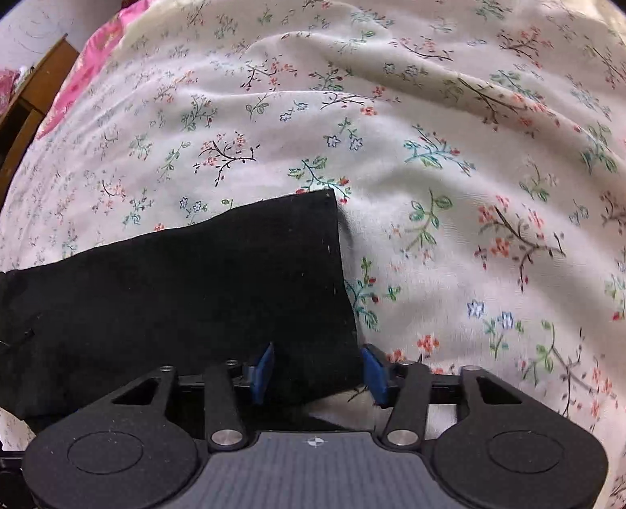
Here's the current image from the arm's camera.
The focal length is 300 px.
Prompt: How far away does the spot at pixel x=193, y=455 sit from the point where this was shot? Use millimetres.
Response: roughly 43 mm

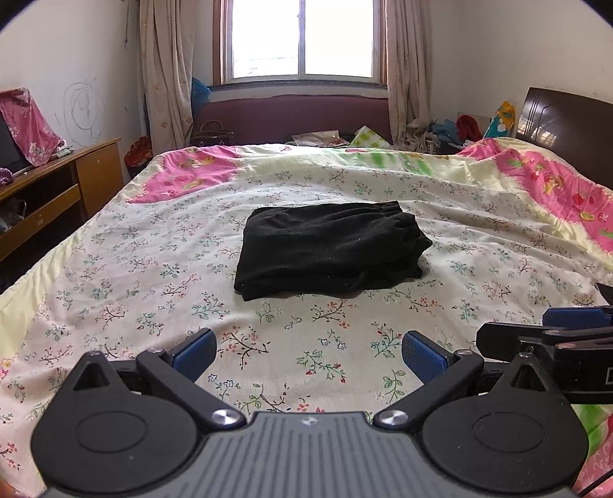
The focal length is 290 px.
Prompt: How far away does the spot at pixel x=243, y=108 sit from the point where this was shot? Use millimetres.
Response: roughly 1878 mm

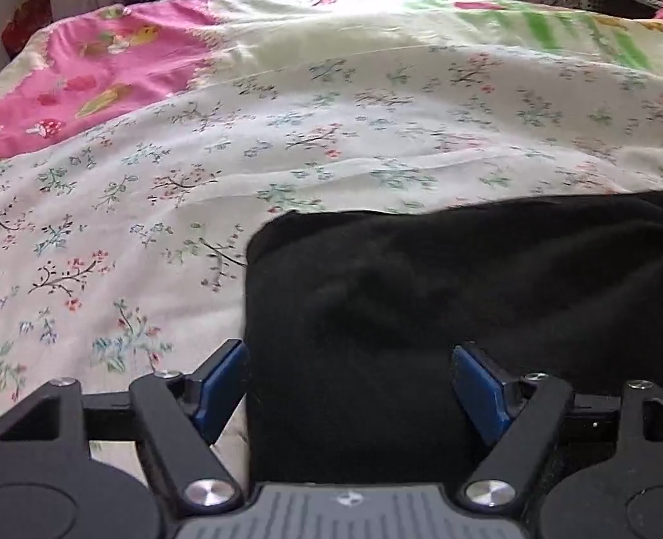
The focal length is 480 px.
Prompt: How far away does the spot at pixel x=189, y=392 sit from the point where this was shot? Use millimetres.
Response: roughly 102 mm

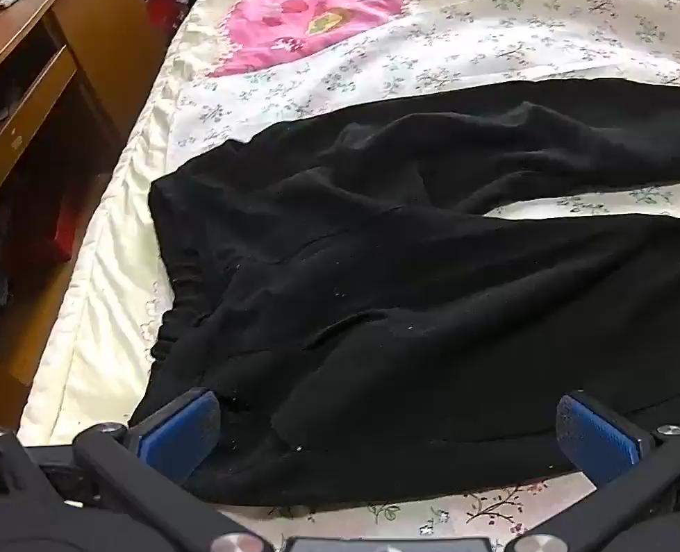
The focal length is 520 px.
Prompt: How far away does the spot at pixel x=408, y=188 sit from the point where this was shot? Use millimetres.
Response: roughly 469 mm

